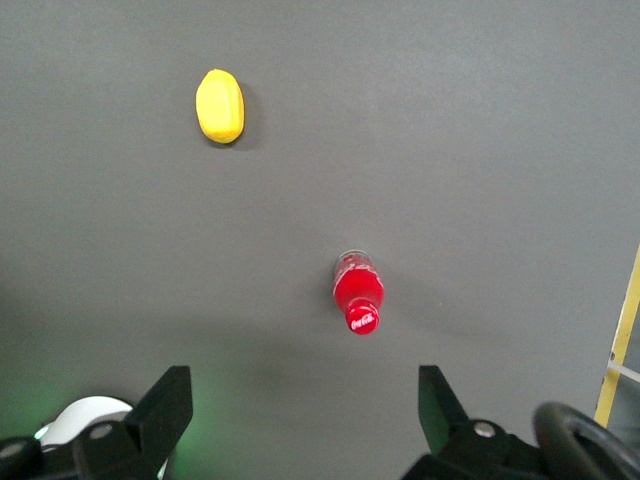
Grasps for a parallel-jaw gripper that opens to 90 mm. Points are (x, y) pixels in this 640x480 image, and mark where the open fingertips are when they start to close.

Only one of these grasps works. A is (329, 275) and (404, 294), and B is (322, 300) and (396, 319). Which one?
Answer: B

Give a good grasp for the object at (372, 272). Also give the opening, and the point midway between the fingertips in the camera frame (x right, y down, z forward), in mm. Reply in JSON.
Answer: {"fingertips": [[331, 306], [386, 295]], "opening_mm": 50, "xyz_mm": [30, 55, 347]}

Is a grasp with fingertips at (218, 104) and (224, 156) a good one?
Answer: No

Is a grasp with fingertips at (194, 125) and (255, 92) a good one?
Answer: Yes

